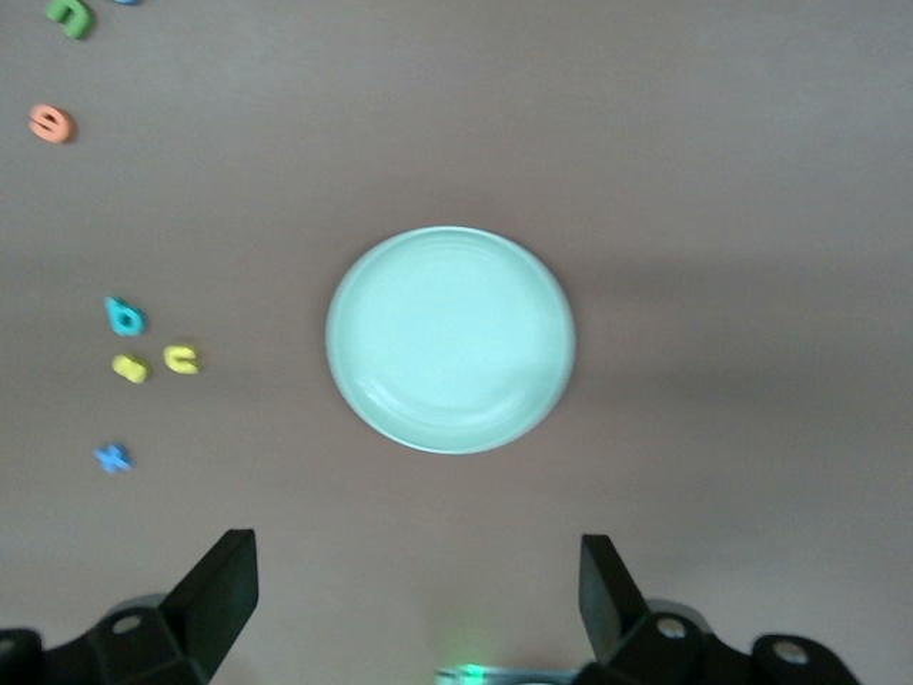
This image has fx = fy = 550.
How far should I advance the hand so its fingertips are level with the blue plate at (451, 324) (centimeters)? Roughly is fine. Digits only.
31
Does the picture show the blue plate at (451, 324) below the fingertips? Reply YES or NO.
NO.
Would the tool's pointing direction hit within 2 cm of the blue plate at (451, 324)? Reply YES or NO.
NO.
